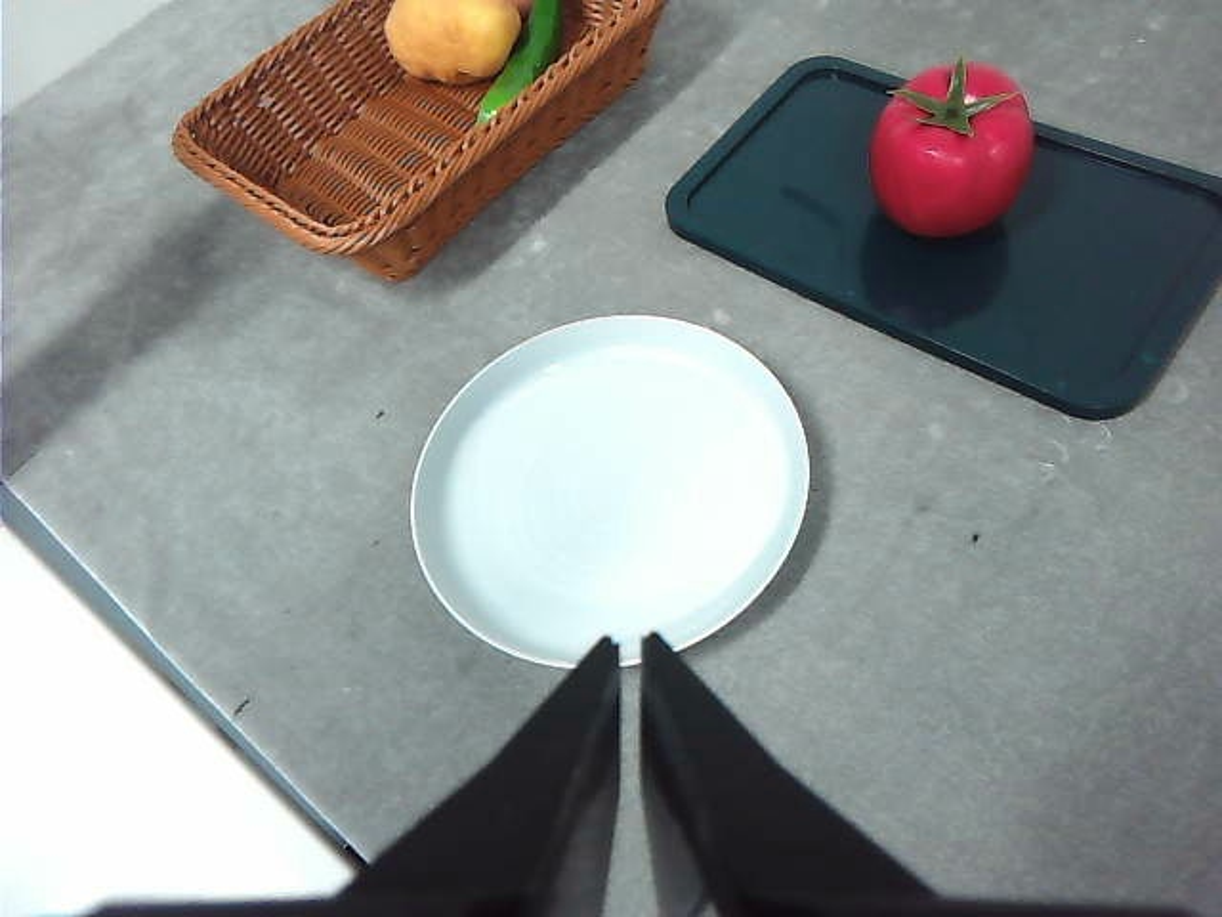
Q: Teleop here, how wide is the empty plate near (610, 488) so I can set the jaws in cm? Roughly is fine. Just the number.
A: 19
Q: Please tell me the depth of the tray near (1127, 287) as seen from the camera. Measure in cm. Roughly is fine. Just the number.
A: 41
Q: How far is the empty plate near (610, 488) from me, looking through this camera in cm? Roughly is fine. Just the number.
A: 41
